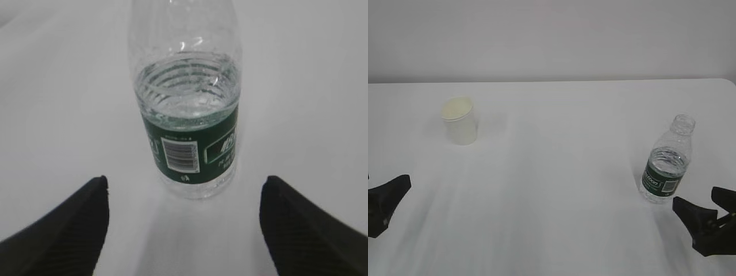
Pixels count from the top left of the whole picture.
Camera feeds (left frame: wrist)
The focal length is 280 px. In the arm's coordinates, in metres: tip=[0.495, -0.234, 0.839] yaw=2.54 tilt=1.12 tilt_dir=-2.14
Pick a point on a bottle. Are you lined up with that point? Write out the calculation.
Bottle: pixel (186, 155)
Going straight down, the gripper lands at: (189, 248)
Error right in the image ≈ 0.002 m
Error up in the image ≈ 0.036 m
Image right, in the arm's axes = (cos(yaw), sin(yaw)) = (cos(2.54), sin(2.54)) = (-0.824, 0.566)
Image up, in the arm's axes = (-sin(yaw), cos(yaw)) = (-0.566, -0.824)
Move = error right × image right + error up × image up = 0.002 × (-0.824, 0.566) + 0.036 × (-0.566, -0.824) = (-0.022, -0.029) m
Goal = tip + move = (0.495, -0.234) + (-0.022, -0.029) = (0.473, -0.263) m
Distance to move = √((-0.022)² + (-0.029)²) = 0.036 m
Lined up (within 0.02 m)? 0.036 ≥ 0.02, so no
